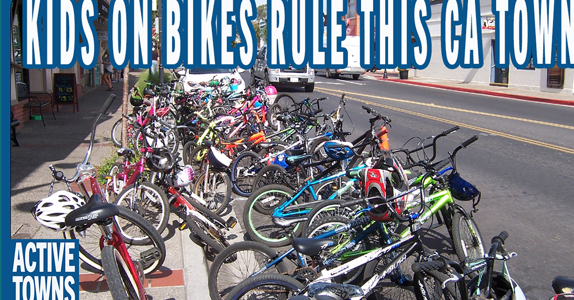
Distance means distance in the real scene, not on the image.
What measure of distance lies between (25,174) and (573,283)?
7.43 meters

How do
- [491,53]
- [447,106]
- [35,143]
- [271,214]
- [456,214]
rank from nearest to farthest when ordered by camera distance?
[456,214], [271,214], [35,143], [447,106], [491,53]

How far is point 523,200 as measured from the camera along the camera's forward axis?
729 cm

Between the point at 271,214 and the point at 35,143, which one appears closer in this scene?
the point at 271,214

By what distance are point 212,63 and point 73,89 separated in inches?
379

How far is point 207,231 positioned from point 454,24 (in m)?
5.81

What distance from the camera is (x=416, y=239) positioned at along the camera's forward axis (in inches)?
155

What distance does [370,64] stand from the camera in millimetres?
7716

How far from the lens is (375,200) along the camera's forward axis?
4590 millimetres

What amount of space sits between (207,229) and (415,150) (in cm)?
228

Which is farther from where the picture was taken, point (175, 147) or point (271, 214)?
point (175, 147)

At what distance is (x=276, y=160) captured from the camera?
7.11 m

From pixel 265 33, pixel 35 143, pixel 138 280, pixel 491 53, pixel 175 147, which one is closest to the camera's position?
pixel 138 280

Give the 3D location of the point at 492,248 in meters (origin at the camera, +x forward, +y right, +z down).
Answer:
(3.66, 1.36, 0.66)

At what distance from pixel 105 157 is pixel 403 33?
519cm

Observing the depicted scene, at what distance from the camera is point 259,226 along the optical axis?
614 cm

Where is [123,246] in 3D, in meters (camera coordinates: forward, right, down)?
(3.86, -1.12, 0.67)

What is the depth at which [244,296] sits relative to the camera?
3.81 meters

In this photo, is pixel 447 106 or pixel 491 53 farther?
pixel 491 53

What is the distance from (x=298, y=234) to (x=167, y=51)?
3.76 meters

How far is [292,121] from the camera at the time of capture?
31.0 ft

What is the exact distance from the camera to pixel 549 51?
8.05m

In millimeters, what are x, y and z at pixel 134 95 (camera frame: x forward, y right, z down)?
(13222, -3589, -1284)
